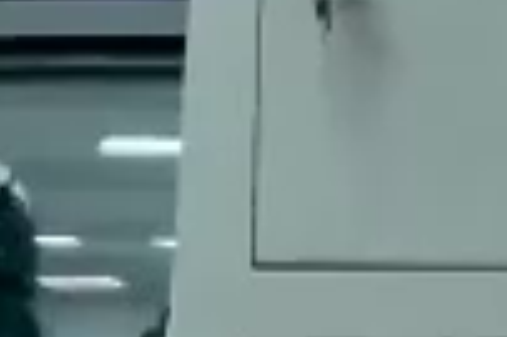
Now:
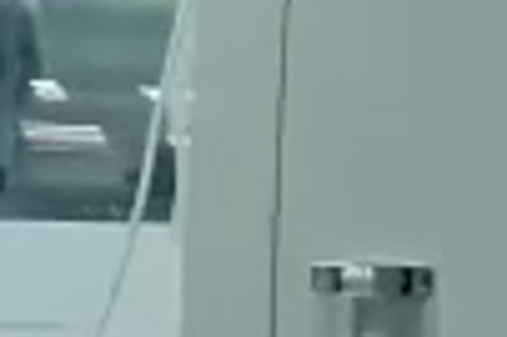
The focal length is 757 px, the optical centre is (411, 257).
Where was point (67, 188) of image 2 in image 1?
out of view
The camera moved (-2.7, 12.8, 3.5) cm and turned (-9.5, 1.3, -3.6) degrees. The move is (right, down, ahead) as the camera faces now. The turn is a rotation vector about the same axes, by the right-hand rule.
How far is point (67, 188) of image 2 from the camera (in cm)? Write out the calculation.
Same point in image 1: out of view, so can't triangulate
Estimated depth ≈ 99.9 cm
